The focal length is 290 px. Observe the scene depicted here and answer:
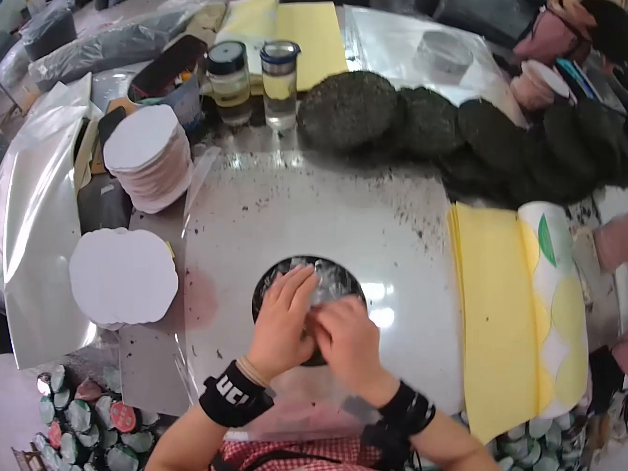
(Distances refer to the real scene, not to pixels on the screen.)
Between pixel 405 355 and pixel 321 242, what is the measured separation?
0.832 feet

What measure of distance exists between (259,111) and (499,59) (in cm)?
90.9

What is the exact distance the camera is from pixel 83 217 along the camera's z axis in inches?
19.18

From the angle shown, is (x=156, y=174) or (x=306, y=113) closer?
(x=156, y=174)

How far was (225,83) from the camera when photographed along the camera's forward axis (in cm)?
44.0

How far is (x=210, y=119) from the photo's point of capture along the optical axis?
0.605 meters

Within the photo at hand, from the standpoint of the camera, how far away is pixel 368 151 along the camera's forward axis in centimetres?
51.0

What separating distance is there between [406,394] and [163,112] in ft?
1.933

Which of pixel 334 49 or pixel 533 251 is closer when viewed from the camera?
pixel 533 251

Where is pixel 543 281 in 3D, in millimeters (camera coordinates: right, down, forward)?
(480, 98, 461)

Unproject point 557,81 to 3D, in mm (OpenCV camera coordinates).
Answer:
(774, -510, 582)

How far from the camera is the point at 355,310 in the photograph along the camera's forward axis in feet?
1.200

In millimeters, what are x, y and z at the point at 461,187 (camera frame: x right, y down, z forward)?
(314, -105, 556)

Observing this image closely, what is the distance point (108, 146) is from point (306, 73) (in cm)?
45.6

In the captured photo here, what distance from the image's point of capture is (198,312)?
460 mm

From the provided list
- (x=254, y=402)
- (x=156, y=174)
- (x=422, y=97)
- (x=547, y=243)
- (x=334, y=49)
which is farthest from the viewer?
(x=334, y=49)

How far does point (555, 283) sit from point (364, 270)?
1.419 feet

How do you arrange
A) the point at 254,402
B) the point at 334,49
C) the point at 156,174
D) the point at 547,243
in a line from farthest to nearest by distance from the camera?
the point at 334,49
the point at 547,243
the point at 156,174
the point at 254,402

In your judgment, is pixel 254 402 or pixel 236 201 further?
pixel 236 201

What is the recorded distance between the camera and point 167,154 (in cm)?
42.9

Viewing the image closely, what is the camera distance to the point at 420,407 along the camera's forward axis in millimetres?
322

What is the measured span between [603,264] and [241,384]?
35.92 inches

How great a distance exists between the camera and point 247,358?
35.3 centimetres
